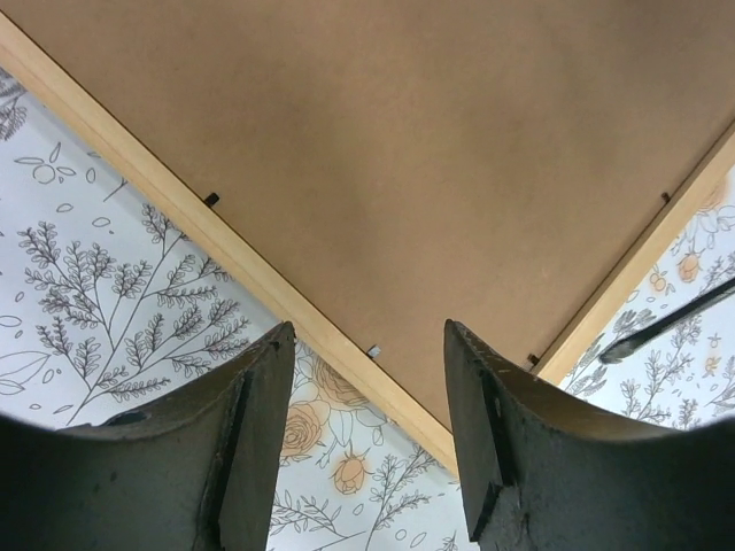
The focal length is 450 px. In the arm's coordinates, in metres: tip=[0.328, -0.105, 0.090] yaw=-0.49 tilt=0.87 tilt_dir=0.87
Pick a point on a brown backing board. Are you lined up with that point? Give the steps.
Brown backing board: at (463, 157)
Going straight down, the gripper lands at: (333, 313)
Error right in the picture ≈ 0.069 m
Error up in the picture ≈ 0.080 m
Picture right, in the arm's axes = (cos(yaw), sin(yaw)) = (cos(-0.49), sin(-0.49)) = (0.882, -0.471)
Picture up, in the arm's axes = (-sin(yaw), cos(yaw)) = (0.471, 0.882)
Move = error right × picture right + error up × picture up = 0.069 × (0.882, -0.471) + 0.080 × (0.471, 0.882) = (0.099, 0.038) m
New position = tip + move = (0.328, -0.105) + (0.099, 0.038) = (0.427, -0.067) m
Distance to move = √(0.099² + 0.038²) = 0.106 m
Lined up (within 0.02 m)? 0.106 ≥ 0.02, so no
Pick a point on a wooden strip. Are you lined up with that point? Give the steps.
Wooden strip: at (24, 60)
Going straight down, the gripper lands at: (333, 313)
Error right in the picture ≈ -0.126 m
Error up in the picture ≈ 0.105 m
Picture right, in the arm's axes = (cos(yaw), sin(yaw)) = (cos(-0.49), sin(-0.49)) = (0.882, -0.471)
Picture up, in the arm's axes = (-sin(yaw), cos(yaw)) = (0.471, 0.882)
Move = error right × picture right + error up × picture up = -0.126 × (0.882, -0.471) + 0.105 × (0.471, 0.882) = (-0.062, 0.152) m
New position = tip + move = (0.328, -0.105) + (-0.062, 0.152) = (0.266, 0.047) m
Distance to move = √((-0.062)² + 0.152²) = 0.164 m
Lined up (within 0.02 m)? 0.164 ≥ 0.02, so no
